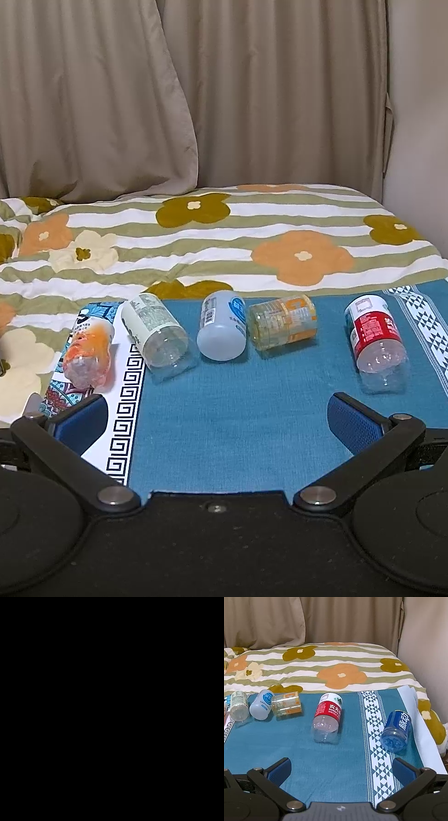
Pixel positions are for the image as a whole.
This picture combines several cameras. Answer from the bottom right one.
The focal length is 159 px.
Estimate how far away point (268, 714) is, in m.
0.413
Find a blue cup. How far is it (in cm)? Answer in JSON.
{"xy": [397, 727], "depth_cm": 33.1}
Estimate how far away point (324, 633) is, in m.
1.335
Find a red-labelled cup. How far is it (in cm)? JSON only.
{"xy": [328, 717], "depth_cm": 35.6}
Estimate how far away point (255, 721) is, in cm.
42.1
